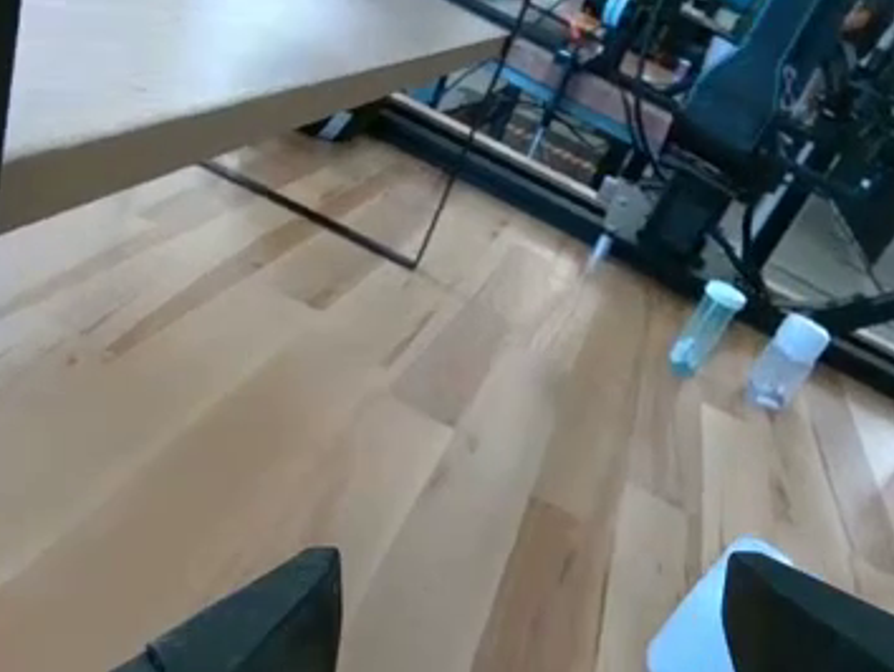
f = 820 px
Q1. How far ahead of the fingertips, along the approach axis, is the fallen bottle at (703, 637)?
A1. roughly 6.1 in

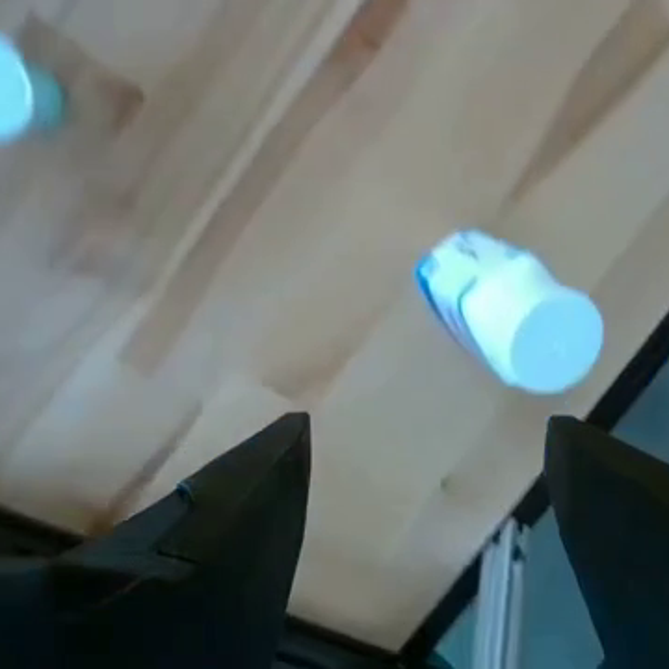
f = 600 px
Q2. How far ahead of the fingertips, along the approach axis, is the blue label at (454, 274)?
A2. roughly 5.8 in

